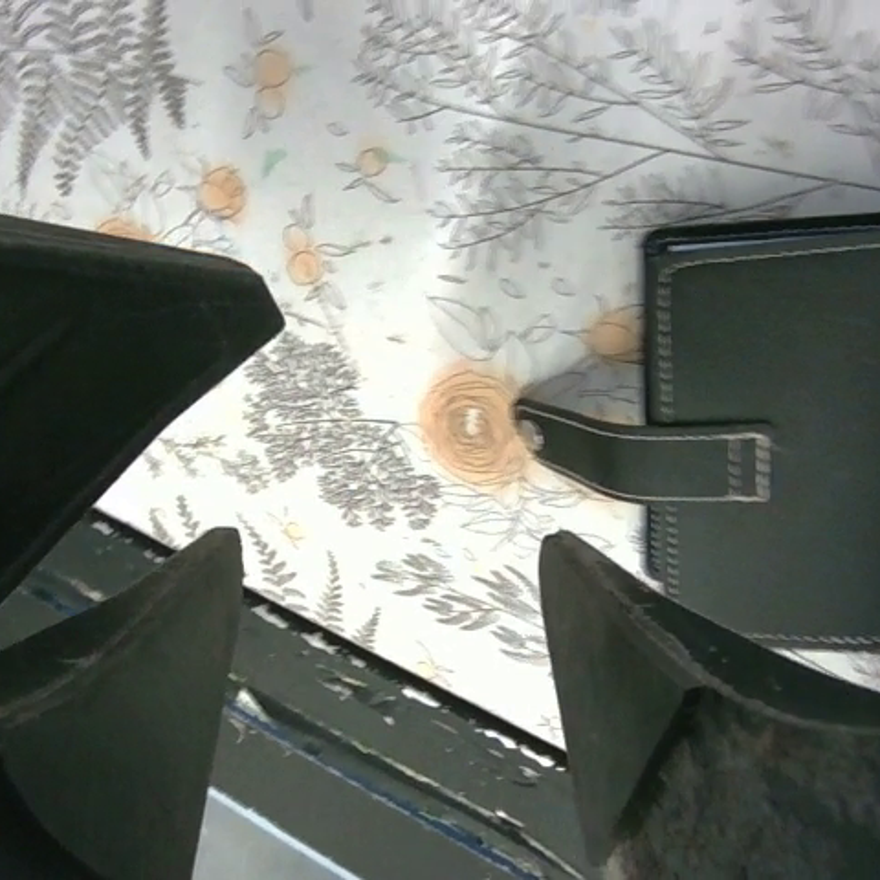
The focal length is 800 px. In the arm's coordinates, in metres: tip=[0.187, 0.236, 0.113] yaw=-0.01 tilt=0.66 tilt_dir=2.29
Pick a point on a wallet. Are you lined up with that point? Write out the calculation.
Wallet: pixel (794, 459)
Going straight down, the gripper lands at: (561, 383)
Gap right in the image ≈ 0.066 m
Gap up in the image ≈ -0.001 m
Image right, in the arm's axes = (cos(yaw), sin(yaw)) = (cos(-0.01), sin(-0.01)) = (1.000, -0.010)
Image up, in the arm's axes = (-sin(yaw), cos(yaw)) = (0.010, 1.000)
Move = gap right · image right + gap up · image up = 0.066 · (1.000, -0.010) + (-0.001) · (0.010, 1.000) = (0.066, -0.002) m
Goal = tip + move = (0.187, 0.236) + (0.066, -0.002) = (0.253, 0.234) m
Length of the move = √(0.066² + (-0.002)²) = 0.066 m
Lined up (within 0.02 m)? 0.066 ≥ 0.02, so no
